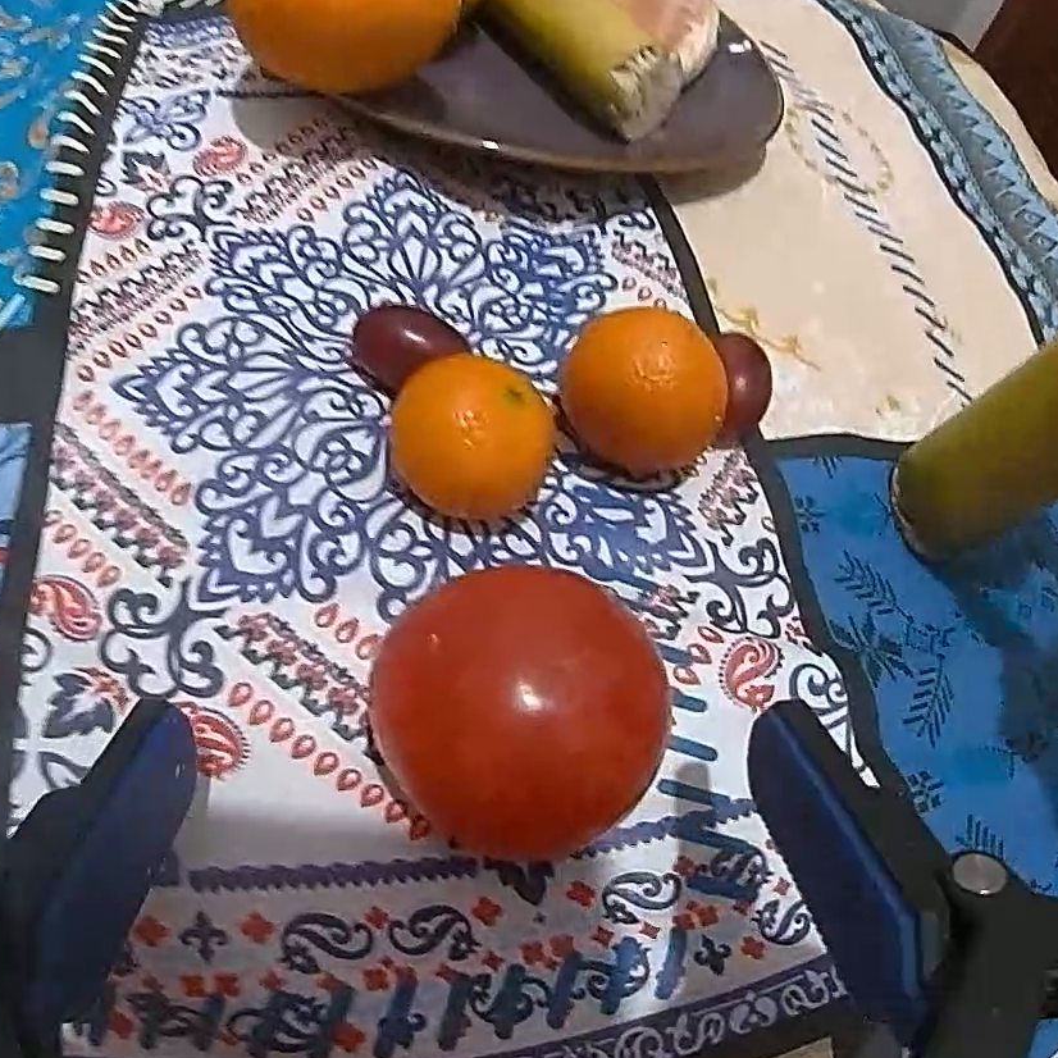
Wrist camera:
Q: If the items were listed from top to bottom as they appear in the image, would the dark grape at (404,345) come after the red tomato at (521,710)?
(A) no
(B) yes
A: A
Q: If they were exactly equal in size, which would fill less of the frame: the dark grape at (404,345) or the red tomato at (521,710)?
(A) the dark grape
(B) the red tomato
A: A
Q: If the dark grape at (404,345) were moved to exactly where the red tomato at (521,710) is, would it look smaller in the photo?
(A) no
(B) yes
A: A
